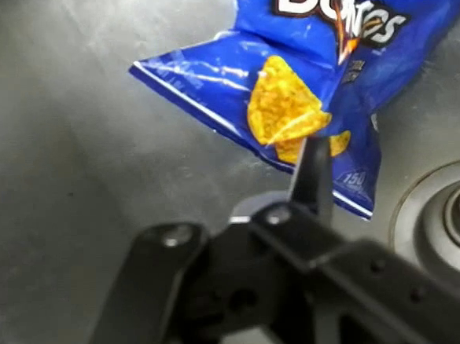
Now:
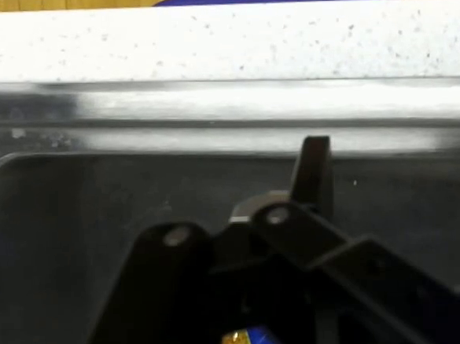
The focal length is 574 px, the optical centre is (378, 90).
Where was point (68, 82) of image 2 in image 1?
out of view
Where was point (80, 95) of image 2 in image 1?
out of view
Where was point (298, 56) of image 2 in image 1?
out of view
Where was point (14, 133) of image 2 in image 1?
out of view
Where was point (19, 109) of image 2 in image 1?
out of view
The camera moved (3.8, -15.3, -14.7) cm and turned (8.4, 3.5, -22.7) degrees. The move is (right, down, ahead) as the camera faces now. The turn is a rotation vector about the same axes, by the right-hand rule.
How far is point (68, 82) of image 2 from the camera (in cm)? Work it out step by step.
Match in image 1: out of view, so can't triangulate
Estimated depth ~ 31.9 cm
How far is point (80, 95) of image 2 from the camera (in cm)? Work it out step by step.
Match in image 1: out of view, so can't triangulate
Estimated depth ~ 31.5 cm
